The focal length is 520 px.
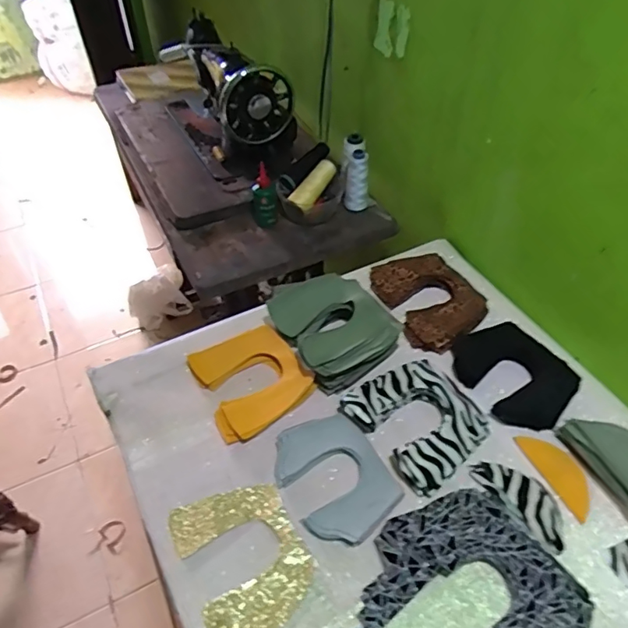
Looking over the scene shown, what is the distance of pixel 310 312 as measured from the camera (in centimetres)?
74.7

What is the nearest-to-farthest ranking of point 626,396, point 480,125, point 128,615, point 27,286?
point 626,396, point 480,125, point 128,615, point 27,286

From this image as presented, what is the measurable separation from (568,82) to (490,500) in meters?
0.491

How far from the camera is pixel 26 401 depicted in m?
1.543

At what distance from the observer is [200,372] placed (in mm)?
726

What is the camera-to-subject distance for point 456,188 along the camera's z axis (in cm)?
87.3

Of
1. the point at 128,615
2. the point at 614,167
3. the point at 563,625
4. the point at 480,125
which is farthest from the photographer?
the point at 128,615

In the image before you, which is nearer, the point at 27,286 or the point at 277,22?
the point at 277,22

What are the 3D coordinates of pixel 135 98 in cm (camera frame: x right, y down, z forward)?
(-43.6, -52.5, 127.5)

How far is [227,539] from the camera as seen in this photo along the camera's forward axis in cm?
57.8

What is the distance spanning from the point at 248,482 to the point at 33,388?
1223mm

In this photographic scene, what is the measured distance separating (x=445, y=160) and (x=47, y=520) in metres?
1.253

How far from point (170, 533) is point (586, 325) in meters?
0.592

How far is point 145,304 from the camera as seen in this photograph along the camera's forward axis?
1678 millimetres

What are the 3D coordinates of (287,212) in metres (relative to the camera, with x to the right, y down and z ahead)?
(-0.047, -0.185, 0.951)

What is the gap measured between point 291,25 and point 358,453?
1101mm

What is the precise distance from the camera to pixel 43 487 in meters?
1.366

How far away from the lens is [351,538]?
570 mm

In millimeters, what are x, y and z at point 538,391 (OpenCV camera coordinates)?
(291, 100, 677)

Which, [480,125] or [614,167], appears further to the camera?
[480,125]

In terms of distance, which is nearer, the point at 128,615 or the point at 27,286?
the point at 128,615

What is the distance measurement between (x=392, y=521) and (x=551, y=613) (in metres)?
0.169

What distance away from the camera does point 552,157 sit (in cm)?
67.5
